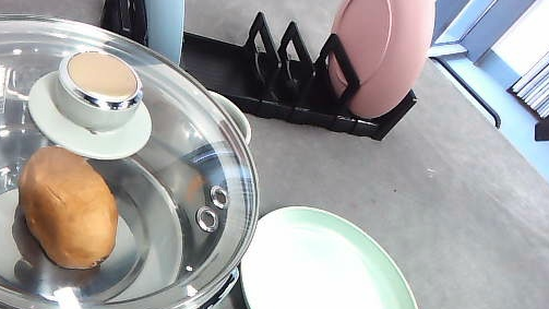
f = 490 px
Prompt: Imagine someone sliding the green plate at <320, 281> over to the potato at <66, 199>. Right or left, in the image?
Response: left

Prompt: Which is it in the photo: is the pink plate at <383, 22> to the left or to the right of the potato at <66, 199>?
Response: right

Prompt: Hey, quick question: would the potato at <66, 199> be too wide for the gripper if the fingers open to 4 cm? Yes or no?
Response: yes

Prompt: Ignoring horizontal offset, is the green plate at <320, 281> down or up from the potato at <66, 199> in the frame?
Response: down

